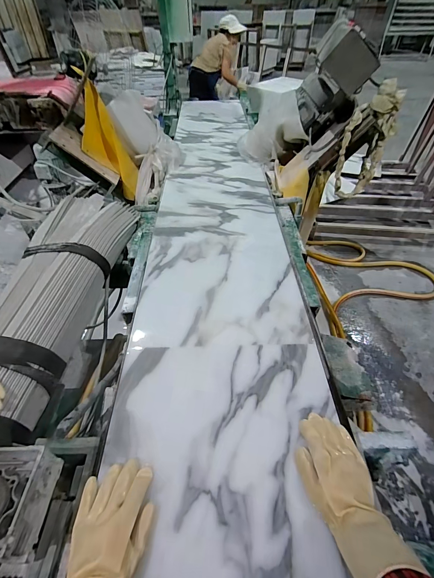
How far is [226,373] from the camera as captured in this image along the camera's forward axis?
0.65 metres

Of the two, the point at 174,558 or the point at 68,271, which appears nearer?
the point at 174,558

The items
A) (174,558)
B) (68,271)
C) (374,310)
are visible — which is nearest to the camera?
(174,558)

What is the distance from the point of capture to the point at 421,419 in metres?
1.39

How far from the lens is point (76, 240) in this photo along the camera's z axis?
102.5cm

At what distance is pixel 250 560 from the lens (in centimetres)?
43.5

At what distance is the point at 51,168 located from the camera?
188.6cm

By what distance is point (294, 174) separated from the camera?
1.30 meters

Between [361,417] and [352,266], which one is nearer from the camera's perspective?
[361,417]

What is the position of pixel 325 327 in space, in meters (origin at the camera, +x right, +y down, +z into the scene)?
(0.623, 0.221, 1.669)

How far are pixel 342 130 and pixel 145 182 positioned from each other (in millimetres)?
873

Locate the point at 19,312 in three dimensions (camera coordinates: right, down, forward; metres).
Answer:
(-0.577, 0.068, 0.852)

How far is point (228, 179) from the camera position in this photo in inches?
51.37

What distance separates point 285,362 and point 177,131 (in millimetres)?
1642

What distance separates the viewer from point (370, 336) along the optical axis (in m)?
1.62

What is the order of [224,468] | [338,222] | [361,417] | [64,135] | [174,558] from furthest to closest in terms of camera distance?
[338,222] → [361,417] → [64,135] → [224,468] → [174,558]

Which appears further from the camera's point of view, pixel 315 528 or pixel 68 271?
pixel 68 271

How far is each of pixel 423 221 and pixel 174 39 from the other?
7.278 feet

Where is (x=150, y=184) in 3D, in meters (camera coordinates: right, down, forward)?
(-0.314, -0.493, 1.369)

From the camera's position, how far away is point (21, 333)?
81.3 centimetres

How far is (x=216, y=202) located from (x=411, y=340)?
51.47 inches

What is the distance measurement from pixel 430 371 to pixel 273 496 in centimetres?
138.2

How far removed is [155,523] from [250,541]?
0.498 ft
